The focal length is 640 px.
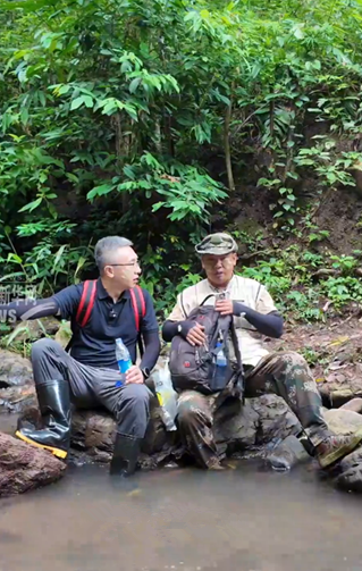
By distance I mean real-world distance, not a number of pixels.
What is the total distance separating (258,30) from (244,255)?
3.64ft

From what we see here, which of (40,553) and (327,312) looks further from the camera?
(327,312)

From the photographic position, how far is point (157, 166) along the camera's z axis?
6.53 feet

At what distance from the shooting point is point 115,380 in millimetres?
2477

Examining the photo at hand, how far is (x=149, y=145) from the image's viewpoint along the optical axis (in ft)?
6.95

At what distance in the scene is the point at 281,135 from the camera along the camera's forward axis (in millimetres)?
2387

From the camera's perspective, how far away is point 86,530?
1.31 m

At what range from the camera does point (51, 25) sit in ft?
7.82

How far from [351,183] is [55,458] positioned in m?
1.38

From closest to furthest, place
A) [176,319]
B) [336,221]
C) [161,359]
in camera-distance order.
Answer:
[336,221] < [176,319] < [161,359]

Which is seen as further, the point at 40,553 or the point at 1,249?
the point at 1,249

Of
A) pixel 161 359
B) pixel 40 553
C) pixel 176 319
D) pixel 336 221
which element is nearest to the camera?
pixel 40 553

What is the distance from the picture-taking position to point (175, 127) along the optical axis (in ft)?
7.17

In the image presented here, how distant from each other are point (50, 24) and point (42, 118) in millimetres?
422

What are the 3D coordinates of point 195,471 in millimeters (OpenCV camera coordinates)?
(42, 527, 1791)

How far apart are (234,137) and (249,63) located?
0.96 ft

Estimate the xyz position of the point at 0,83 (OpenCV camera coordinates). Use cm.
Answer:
(-107, -120, 378)

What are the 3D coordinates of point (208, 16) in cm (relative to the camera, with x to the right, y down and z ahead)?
(11, -105, 250)

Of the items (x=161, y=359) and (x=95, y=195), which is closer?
(x=95, y=195)

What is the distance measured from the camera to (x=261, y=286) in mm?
2336

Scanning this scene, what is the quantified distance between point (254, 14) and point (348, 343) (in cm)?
237

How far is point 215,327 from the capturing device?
201 centimetres

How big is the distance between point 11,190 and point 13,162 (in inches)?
6.9
